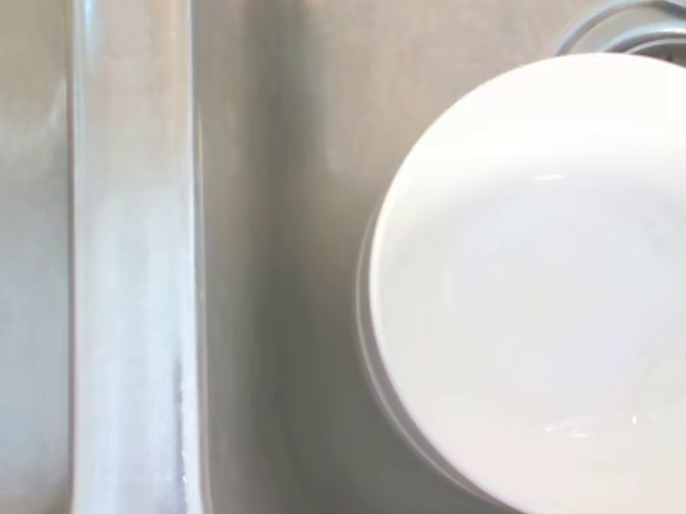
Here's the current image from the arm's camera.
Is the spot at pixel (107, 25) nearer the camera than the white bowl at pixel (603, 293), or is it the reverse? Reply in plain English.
The spot at pixel (107, 25) is closest.
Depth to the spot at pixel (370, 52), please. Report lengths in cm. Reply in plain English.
It's about 41.3 cm away.
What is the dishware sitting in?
A metal sink
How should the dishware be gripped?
Gently, by the rim
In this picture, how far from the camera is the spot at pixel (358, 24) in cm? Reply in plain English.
Looks like 41.4 cm.
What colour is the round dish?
White
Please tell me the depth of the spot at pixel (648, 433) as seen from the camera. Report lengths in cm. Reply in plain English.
I'd estimate 32.0 cm.
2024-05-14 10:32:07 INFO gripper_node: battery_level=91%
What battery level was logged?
The logged battery level was 91%.
